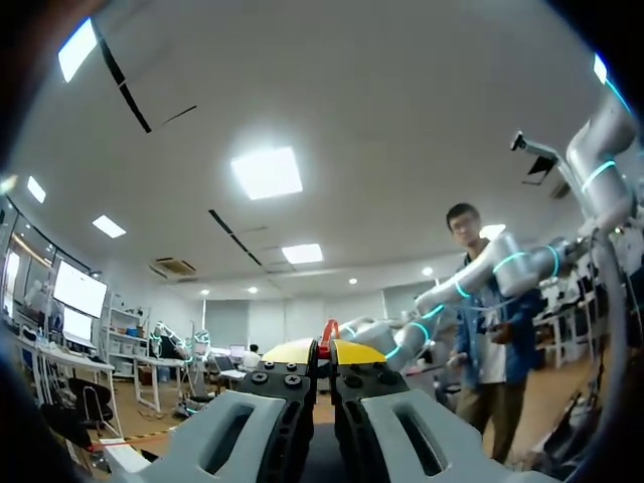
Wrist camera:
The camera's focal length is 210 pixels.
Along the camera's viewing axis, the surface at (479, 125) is 4.5 feet out.
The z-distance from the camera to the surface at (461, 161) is 6.0 feet.
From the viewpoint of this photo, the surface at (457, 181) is 7.0 feet away.
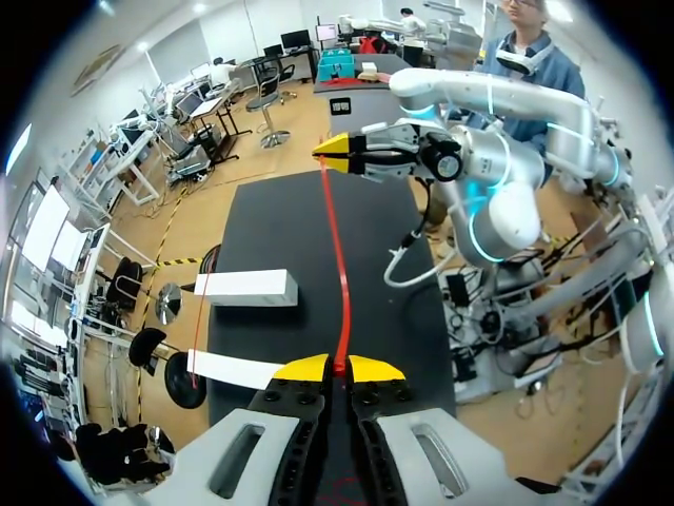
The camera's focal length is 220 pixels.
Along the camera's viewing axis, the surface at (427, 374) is 1.6 feet out.
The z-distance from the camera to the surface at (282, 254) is 2.2 feet.
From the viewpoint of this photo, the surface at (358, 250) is 2.2 feet away.
